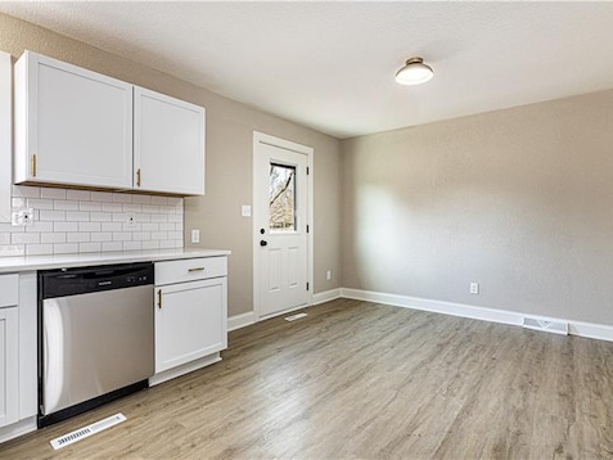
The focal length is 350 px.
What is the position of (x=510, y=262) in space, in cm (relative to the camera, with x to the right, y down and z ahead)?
(229, 37, 394)

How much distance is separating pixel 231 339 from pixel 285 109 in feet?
8.39

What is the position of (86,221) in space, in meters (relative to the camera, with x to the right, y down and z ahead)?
(-1.61, -0.06, 2.56)

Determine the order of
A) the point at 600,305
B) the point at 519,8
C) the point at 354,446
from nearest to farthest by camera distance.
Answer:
the point at 354,446 < the point at 519,8 < the point at 600,305

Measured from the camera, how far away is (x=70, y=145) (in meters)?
2.20

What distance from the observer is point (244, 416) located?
6.69ft

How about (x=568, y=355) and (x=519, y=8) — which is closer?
(x=519, y=8)

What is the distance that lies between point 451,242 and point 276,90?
107 inches

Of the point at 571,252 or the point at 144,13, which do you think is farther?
the point at 571,252

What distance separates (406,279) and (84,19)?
4.21 m

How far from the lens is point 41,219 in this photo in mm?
2340

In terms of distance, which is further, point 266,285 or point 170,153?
point 266,285

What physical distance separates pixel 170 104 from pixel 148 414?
7.13 ft

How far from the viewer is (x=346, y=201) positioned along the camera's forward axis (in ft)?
17.5

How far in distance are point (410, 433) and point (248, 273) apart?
2415mm

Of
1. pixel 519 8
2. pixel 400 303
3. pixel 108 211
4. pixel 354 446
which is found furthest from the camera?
pixel 400 303

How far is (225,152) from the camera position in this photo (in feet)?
11.9

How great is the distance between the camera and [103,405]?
2143 mm

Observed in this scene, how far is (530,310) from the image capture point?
385cm

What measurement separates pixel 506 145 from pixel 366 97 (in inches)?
68.0

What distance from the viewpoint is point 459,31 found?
2.37 meters

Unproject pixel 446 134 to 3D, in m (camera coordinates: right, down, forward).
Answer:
(1.73, -1.18, 4.35)

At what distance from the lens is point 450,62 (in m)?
2.81
